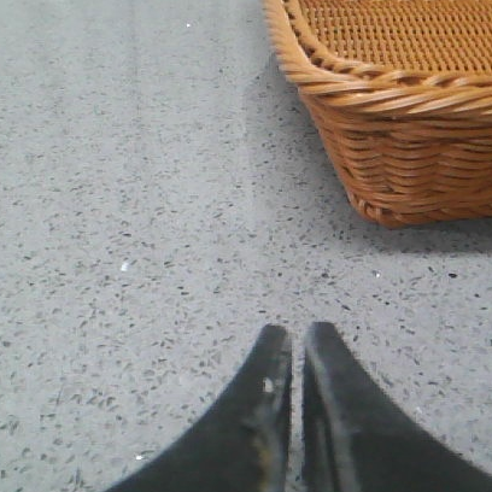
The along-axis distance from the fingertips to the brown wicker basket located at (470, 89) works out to 75 millimetres.
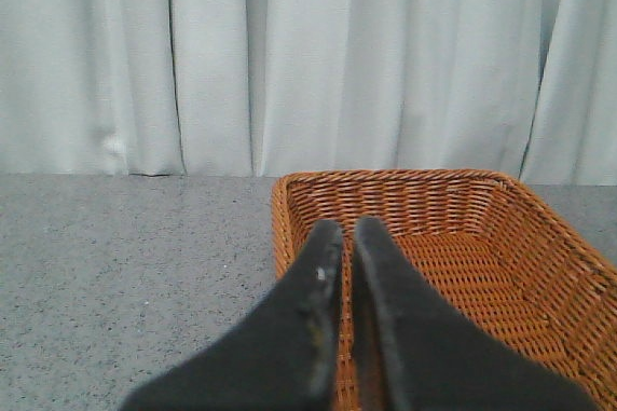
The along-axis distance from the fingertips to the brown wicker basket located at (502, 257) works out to 314 millimetres.
